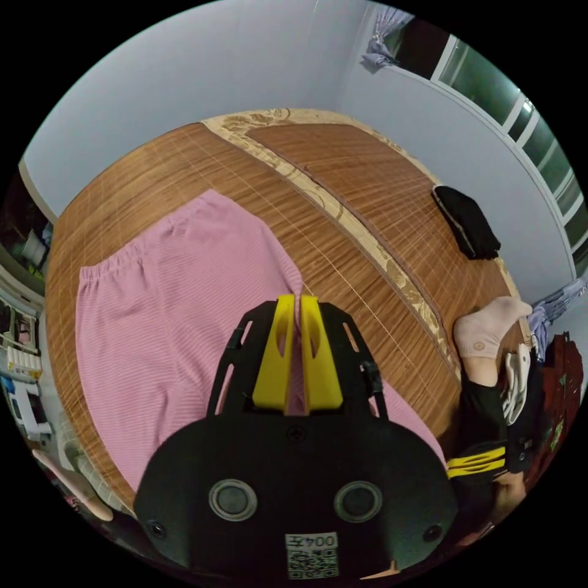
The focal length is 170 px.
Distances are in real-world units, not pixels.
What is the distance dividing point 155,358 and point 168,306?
0.077 m

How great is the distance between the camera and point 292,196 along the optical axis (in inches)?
12.85

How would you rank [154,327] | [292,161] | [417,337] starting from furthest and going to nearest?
[292,161] > [417,337] > [154,327]

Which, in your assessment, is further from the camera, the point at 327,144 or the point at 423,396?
the point at 327,144

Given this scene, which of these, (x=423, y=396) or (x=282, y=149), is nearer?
(x=423, y=396)

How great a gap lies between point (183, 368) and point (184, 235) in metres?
0.210

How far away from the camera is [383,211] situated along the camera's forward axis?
37.2 centimetres

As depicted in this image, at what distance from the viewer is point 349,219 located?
0.335 m

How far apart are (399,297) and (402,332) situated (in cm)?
6.8

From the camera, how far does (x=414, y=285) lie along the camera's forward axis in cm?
31.8

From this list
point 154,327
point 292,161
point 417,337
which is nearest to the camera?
point 154,327

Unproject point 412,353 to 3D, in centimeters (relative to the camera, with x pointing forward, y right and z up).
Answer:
(27.0, 21.2, -10.1)

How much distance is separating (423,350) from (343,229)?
28.7 cm

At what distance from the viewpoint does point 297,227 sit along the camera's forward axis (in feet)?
0.989

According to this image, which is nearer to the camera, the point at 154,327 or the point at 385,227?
the point at 154,327

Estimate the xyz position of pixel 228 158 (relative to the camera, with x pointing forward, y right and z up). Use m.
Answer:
(0.350, -0.186, 0.379)

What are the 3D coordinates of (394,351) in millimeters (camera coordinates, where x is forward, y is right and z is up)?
(266, 168, -90)

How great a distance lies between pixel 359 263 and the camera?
0.995 ft

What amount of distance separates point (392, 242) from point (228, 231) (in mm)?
336

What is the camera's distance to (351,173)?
0.407 m

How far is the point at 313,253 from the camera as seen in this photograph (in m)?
0.290

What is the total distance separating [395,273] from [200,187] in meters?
0.459

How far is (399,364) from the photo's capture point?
25.9cm
